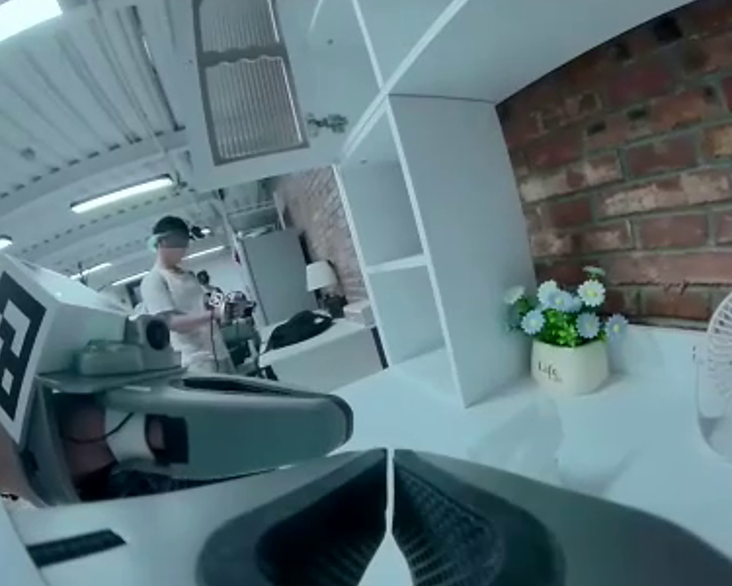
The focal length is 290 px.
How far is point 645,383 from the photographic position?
0.319m

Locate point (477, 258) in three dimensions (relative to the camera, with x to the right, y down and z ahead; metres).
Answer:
(0.177, -0.056, 0.451)

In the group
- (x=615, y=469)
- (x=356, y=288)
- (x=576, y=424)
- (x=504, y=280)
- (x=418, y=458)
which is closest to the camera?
(x=418, y=458)

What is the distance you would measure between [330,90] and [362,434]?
0.752m

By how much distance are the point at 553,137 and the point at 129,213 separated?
15.804ft

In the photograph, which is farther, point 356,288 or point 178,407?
point 356,288

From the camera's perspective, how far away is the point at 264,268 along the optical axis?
8.364 feet

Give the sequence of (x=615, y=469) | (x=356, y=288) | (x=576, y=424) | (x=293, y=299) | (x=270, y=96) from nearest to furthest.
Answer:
1. (x=615, y=469)
2. (x=576, y=424)
3. (x=270, y=96)
4. (x=356, y=288)
5. (x=293, y=299)

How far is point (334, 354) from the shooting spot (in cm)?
129.7

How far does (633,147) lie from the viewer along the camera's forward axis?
1.090ft

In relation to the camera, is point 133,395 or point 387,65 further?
point 387,65

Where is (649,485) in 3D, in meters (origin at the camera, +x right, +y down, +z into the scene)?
(0.285, 0.195, 0.187)

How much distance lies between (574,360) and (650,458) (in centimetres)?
17.5

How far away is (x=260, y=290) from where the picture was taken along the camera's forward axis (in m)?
2.533

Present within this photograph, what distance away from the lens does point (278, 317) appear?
8.411 feet

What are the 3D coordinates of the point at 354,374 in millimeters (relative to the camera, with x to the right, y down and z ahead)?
(-57, 368, 1318)

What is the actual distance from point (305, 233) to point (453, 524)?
2652 mm

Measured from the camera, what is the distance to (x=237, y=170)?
591 mm

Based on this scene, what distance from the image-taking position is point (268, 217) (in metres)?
3.377

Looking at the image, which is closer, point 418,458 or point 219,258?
point 418,458

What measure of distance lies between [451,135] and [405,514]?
49.4 centimetres

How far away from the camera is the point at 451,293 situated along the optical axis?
433 mm

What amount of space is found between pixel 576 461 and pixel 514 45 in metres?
0.528
